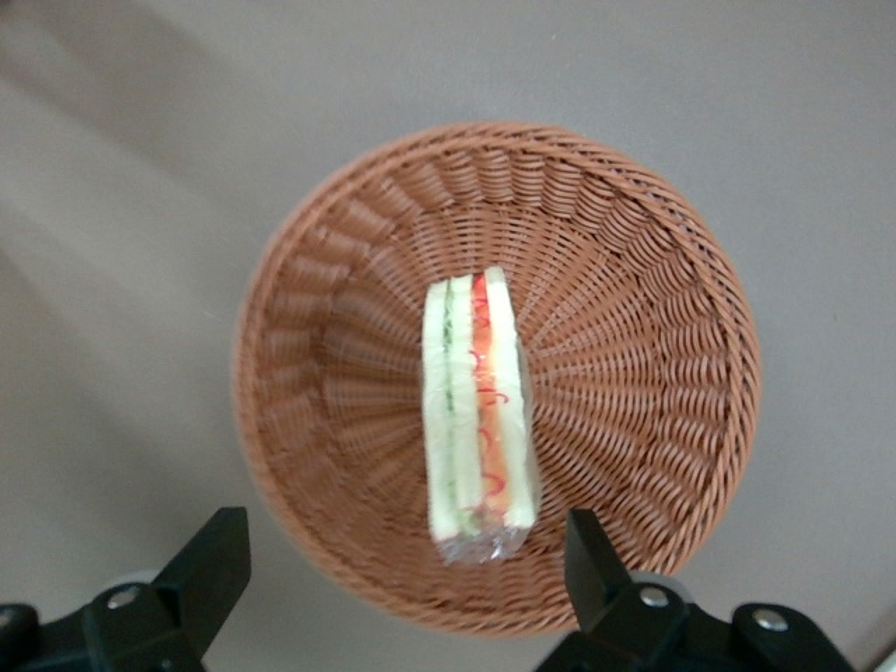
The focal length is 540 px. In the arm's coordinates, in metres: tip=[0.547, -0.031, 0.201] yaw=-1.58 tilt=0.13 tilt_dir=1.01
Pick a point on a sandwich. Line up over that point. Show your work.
Sandwich: pixel (480, 412)
Where the gripper would land: (446, 435)
Gap right in the image ≈ 0.016 m
Gap up in the image ≈ 0.010 m
Image right, in the arm's axes = (cos(yaw), sin(yaw)) = (cos(-1.58), sin(-1.58)) = (-0.009, -1.000)
Image up, in the arm's axes = (-sin(yaw), cos(yaw)) = (1.000, -0.009)
Move = gap right × image right + gap up × image up = 0.016 × (-0.009, -1.000) + 0.010 × (1.000, -0.009) = (0.010, -0.016) m
New position = tip + move = (0.547, -0.031) + (0.010, -0.016) = (0.557, -0.047) m
Distance to move = √(0.010² + (-0.016)²) = 0.019 m
Lined up to begin with (within 0.02 m)? 0.019 < 0.02, so yes
